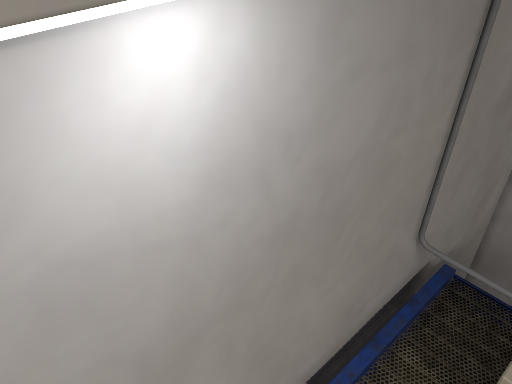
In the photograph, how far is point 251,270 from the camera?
0.779m

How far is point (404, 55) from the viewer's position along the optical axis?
81.7 centimetres

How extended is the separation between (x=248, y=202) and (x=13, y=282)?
1.062ft

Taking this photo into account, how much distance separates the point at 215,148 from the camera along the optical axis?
0.579 meters

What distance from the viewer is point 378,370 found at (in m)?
1.364

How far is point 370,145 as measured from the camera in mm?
884

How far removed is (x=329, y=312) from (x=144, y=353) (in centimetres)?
58.3

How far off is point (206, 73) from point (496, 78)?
1007mm

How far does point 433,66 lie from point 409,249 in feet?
2.066

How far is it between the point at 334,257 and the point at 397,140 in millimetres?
274

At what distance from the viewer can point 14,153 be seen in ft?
1.312

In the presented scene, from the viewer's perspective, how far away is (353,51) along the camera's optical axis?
69.8 centimetres

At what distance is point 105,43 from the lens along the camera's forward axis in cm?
41.3

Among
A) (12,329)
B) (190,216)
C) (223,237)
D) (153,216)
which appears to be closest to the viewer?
(12,329)

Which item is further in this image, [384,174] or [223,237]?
[384,174]

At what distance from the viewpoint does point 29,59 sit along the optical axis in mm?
374

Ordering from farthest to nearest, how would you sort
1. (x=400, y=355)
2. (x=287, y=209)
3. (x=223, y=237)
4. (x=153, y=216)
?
(x=400, y=355) > (x=287, y=209) > (x=223, y=237) > (x=153, y=216)

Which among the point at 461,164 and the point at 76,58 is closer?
the point at 76,58

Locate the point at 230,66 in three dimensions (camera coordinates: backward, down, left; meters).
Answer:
(-0.533, -0.140, 0.028)

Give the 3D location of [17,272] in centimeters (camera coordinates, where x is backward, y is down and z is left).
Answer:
(-45.6, 7.7, 22.8)

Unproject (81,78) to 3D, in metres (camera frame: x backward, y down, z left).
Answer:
(-0.412, -0.098, 0.151)

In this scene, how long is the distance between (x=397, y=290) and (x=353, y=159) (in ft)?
2.599

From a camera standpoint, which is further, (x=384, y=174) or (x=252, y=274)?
(x=384, y=174)
